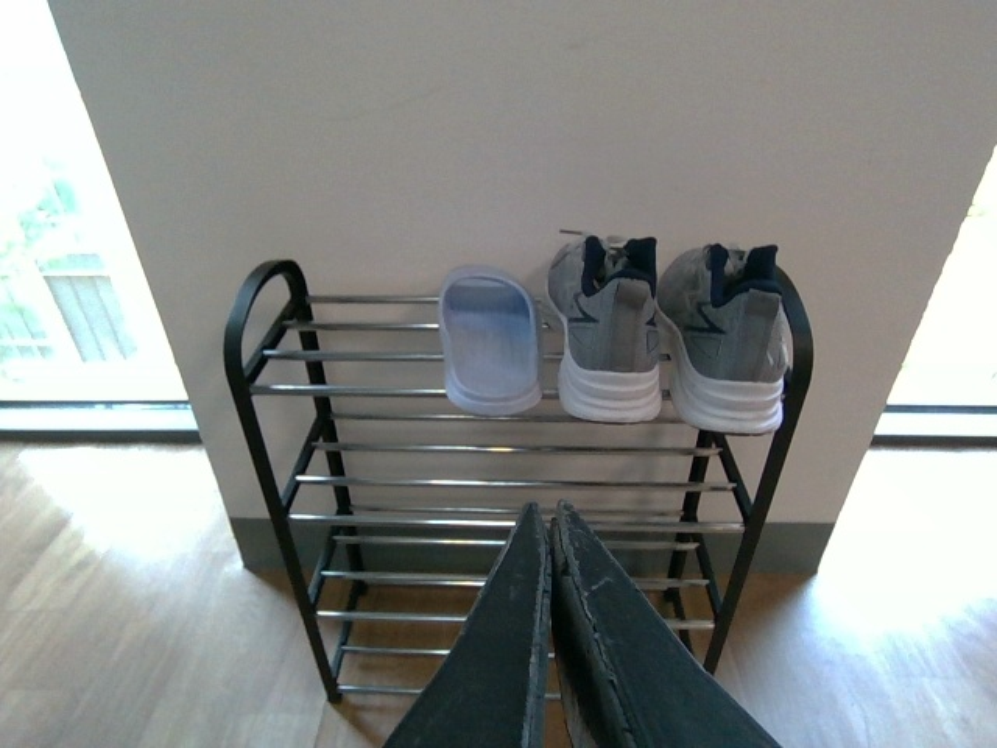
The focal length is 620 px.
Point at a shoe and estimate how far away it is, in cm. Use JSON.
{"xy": [725, 323], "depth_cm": 43.7}
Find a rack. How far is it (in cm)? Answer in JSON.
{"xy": [327, 448], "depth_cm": 72.0}
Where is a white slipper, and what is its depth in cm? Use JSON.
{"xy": [489, 323], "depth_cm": 59.2}
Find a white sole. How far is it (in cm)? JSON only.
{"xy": [722, 405], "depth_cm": 45.2}
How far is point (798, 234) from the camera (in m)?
0.642
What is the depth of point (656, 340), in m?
0.464
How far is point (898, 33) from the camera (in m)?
0.537
